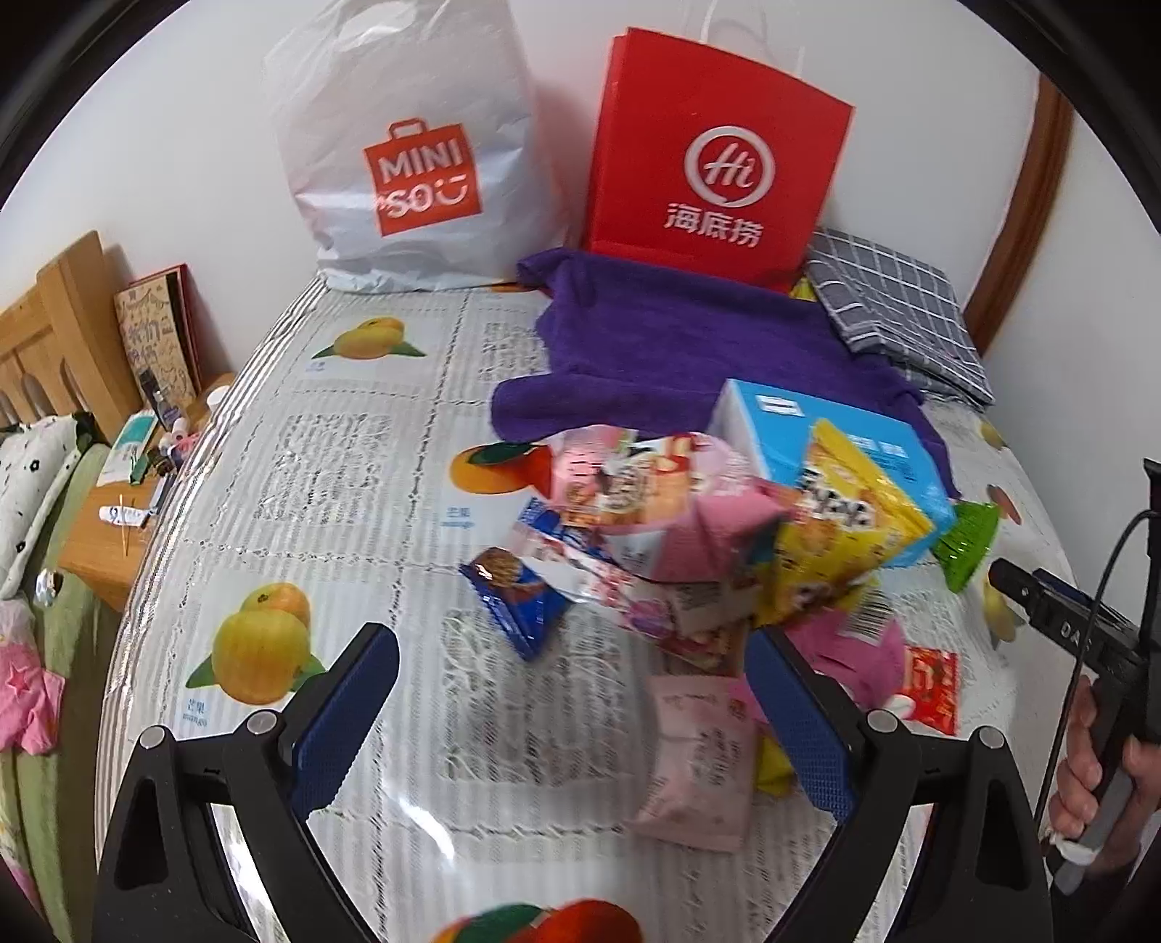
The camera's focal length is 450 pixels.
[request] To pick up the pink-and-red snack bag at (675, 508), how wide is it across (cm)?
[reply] ~5.6 cm
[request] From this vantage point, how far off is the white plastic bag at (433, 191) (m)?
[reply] ~0.285 m
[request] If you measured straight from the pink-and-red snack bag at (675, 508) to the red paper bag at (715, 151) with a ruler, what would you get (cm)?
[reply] ~35.0 cm
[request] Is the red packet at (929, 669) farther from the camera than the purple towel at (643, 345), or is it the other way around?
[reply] The purple towel
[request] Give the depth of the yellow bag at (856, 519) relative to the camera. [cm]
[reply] ~15.6 cm
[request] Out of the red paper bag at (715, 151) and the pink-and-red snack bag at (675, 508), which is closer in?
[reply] The pink-and-red snack bag
